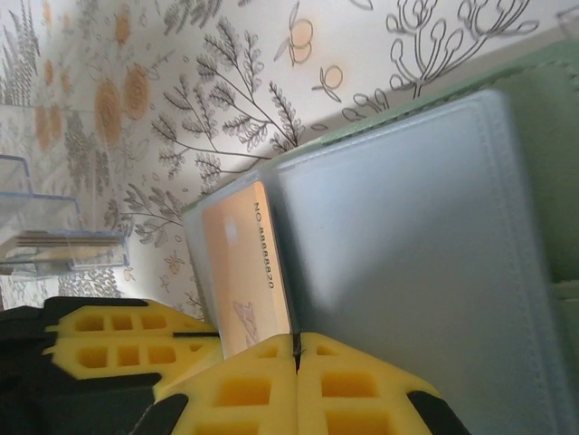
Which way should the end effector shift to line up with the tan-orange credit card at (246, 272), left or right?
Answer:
Left.
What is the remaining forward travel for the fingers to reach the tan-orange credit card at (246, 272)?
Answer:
Approx. 28 mm.
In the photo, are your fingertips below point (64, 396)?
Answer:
No.
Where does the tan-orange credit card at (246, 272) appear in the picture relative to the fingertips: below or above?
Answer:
Above.
